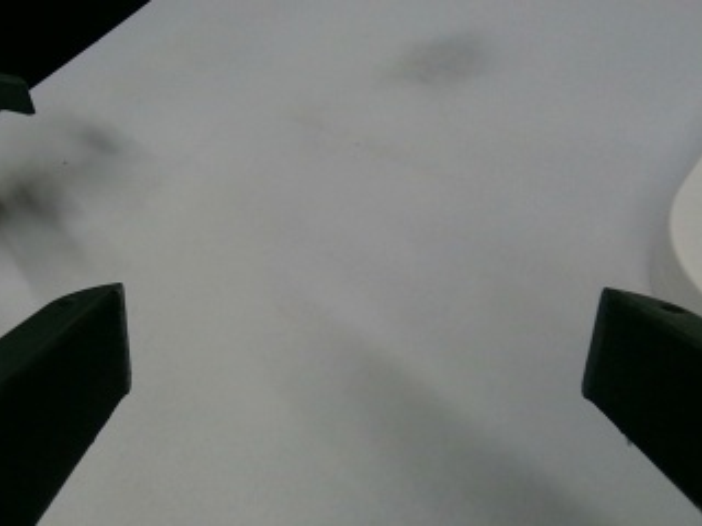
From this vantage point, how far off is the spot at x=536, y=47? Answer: 299 millimetres
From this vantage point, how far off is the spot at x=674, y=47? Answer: 269 millimetres
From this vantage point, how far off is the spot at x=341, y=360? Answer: 217 millimetres
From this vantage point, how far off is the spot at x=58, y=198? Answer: 355 millimetres
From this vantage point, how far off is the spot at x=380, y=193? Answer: 267 millimetres
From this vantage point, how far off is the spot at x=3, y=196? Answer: 381 millimetres
